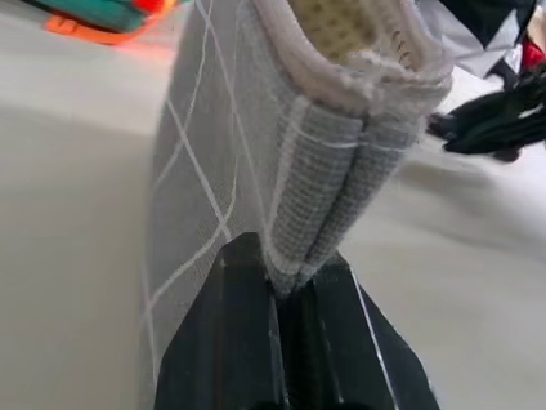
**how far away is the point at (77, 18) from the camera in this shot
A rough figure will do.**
Somewhere near 38 cm.

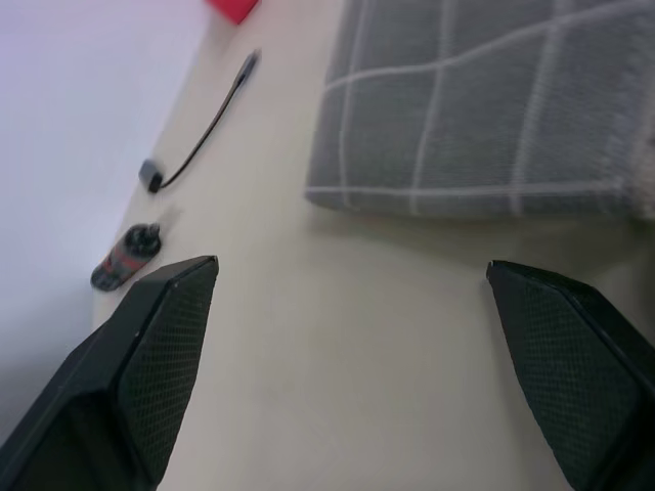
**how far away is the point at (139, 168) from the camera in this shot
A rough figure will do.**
Somewhere near 61 cm.

